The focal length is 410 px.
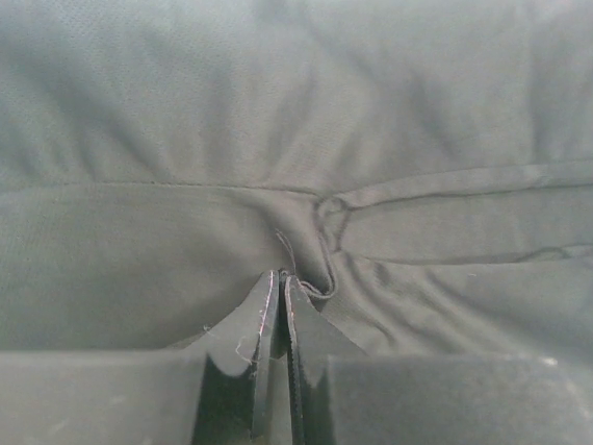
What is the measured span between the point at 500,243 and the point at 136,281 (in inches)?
6.42

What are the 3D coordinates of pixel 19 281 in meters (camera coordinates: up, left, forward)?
(-0.022, 0.102, 0.145)

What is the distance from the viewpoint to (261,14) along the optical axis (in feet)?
0.568

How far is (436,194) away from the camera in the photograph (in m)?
0.185

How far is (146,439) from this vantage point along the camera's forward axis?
0.105 ft

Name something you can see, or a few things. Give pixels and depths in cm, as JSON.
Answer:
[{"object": "black cloth", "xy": [325, 216], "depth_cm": 17.1}]

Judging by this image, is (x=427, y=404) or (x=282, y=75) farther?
(x=282, y=75)

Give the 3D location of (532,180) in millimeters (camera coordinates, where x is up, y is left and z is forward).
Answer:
(20, -113, 198)

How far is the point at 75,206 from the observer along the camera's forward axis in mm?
152

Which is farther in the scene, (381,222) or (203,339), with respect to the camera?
(381,222)

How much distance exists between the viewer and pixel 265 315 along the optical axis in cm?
10.4

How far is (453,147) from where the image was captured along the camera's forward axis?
0.188 m

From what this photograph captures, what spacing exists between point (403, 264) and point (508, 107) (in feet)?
0.297

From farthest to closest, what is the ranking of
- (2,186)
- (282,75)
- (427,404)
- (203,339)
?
(282,75)
(2,186)
(203,339)
(427,404)

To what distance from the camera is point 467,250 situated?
7.44 inches

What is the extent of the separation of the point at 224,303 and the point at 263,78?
9.5 cm

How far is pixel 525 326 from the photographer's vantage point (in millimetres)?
191

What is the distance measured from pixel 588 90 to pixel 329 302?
173mm
